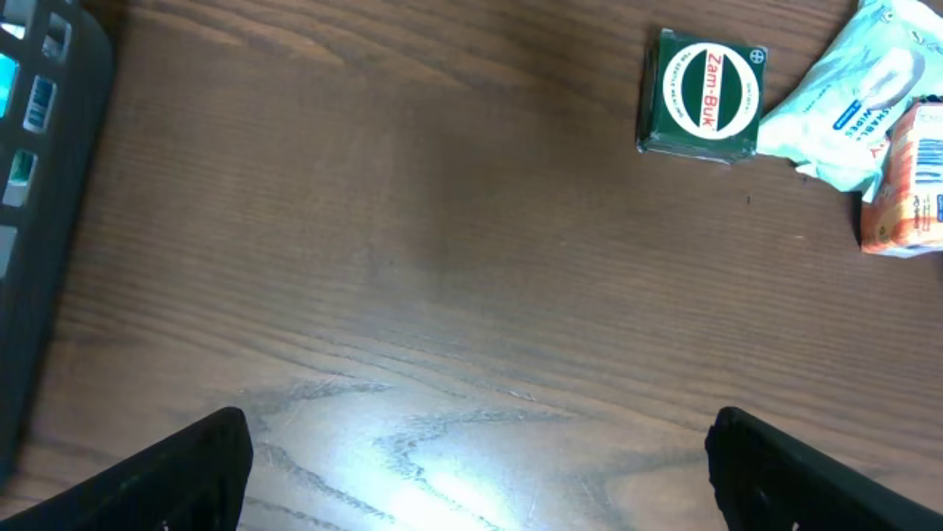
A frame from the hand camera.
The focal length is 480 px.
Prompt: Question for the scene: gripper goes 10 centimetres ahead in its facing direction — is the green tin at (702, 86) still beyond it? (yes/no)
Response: yes

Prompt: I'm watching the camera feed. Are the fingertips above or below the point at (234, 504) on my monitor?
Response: above

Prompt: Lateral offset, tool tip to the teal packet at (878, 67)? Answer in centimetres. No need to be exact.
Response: 22 right

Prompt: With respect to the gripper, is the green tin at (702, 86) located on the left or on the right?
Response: right

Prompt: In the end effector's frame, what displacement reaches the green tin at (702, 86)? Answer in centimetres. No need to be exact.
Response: 13 right; 5 up; 21 forward

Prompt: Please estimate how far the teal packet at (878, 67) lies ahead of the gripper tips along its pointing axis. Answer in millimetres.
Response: 216

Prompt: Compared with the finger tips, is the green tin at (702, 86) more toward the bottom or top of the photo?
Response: top

